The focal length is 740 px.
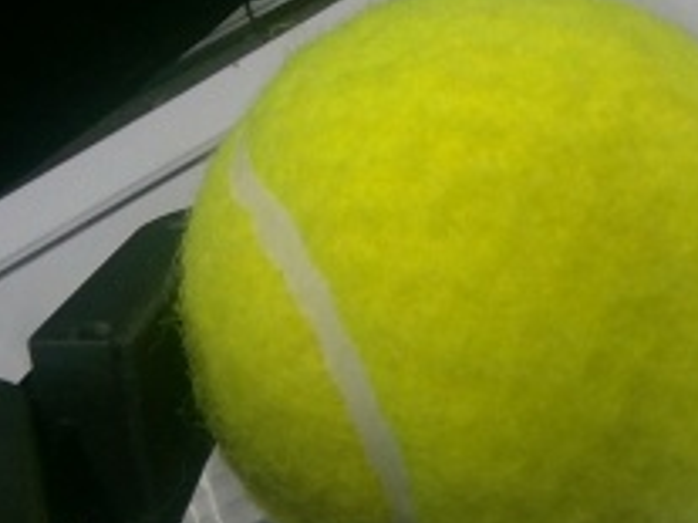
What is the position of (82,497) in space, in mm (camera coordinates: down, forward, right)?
(24, 78, -27)

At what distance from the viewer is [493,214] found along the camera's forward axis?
5.1cm

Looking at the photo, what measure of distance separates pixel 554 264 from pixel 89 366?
47mm

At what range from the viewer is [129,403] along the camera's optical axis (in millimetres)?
75

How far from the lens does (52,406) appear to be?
0.076m

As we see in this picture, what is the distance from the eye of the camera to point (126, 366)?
0.074 m

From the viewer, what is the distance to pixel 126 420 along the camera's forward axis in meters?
0.075

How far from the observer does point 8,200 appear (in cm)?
33.2

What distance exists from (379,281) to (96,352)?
0.112ft

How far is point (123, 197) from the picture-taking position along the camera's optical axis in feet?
0.661

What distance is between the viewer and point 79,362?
74 mm

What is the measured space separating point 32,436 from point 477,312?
0.045 m

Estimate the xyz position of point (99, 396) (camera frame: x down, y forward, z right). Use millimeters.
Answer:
(13, 75, -24)

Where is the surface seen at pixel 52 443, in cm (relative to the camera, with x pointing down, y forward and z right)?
(1.8, 7.6, -2.9)

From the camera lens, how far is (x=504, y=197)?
5.1 cm
